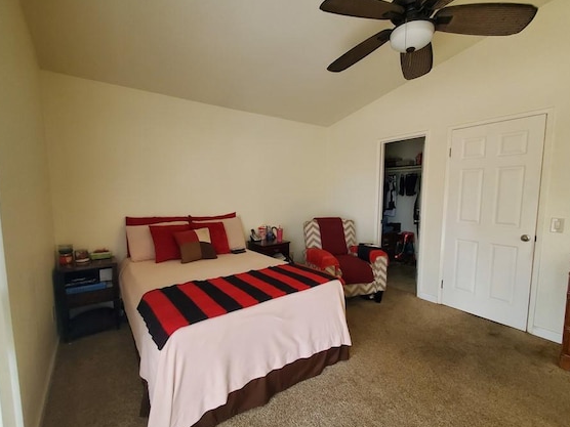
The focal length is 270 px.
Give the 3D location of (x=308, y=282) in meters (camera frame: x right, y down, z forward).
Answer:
(0.17, 0.51, 1.99)

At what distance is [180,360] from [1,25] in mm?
1925

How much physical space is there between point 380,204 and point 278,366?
2.77m

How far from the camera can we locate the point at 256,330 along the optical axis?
1610 mm

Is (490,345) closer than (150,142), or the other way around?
(490,345)

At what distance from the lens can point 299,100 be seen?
350 cm

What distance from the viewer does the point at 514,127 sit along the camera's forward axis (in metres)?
2.60

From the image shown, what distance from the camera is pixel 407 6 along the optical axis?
1.52m

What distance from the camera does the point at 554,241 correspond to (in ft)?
7.85

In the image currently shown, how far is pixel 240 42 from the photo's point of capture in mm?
2333

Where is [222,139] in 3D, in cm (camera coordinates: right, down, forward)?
(-80, -94, 348)

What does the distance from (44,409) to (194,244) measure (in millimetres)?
1483

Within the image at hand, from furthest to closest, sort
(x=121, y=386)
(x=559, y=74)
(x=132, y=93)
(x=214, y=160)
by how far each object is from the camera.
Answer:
(x=214, y=160), (x=132, y=93), (x=559, y=74), (x=121, y=386)

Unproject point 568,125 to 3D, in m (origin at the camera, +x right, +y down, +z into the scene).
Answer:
(2.38, -0.74, 2.31)

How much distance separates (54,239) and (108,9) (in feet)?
6.58

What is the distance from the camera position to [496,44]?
8.71ft

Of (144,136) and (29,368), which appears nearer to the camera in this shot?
(29,368)

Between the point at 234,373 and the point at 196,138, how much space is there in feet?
8.68

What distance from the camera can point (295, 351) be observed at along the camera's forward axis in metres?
1.80

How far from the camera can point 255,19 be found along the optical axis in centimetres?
212

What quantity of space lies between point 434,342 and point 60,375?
2963mm

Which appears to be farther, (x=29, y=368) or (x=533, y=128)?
(x=533, y=128)

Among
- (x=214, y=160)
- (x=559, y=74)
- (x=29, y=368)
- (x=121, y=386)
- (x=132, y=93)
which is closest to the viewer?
(x=29, y=368)
